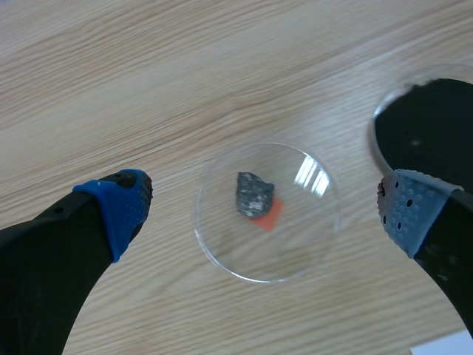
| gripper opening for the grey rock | 2.3 cm |
